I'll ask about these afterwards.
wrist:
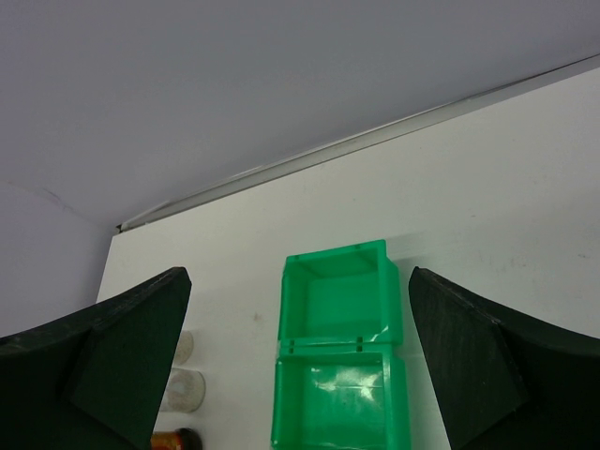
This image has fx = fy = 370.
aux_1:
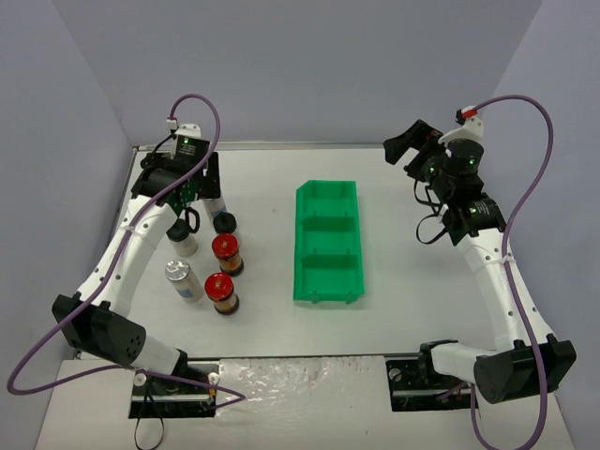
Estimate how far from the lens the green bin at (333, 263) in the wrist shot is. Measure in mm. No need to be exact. 493mm
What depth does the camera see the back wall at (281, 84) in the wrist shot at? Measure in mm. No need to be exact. 558mm
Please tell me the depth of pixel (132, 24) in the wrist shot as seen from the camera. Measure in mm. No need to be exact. 470mm
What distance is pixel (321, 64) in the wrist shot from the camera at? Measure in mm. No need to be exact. 521mm
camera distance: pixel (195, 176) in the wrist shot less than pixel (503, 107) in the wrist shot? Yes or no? no
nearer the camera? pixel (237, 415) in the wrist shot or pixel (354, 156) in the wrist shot pixel (237, 415) in the wrist shot
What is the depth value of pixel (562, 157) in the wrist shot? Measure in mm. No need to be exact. 448mm
